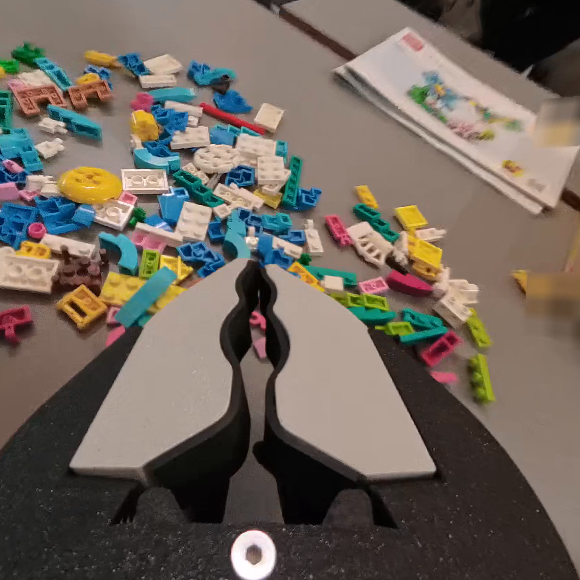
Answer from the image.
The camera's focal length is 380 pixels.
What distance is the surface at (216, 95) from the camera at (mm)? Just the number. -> 264
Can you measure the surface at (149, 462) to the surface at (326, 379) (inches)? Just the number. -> 1.5
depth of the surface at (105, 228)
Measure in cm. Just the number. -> 18.6
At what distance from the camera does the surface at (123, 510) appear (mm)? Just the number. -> 56
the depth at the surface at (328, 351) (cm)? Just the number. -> 8.9
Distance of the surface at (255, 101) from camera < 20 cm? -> no
